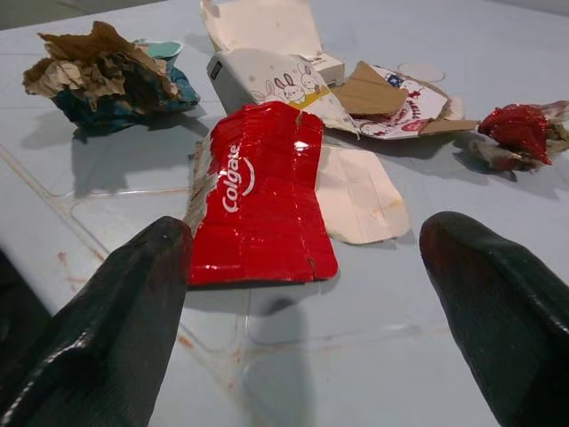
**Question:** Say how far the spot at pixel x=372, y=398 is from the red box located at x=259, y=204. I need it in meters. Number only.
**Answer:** 0.102

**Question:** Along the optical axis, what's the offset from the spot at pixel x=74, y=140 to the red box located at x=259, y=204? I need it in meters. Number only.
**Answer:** -0.070

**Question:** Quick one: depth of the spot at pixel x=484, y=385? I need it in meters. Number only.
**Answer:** 0.075

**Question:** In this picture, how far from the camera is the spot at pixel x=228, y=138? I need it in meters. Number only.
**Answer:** 0.206

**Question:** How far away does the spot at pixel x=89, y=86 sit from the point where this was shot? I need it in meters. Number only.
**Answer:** 0.221

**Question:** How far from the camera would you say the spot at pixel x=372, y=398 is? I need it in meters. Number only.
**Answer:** 0.144

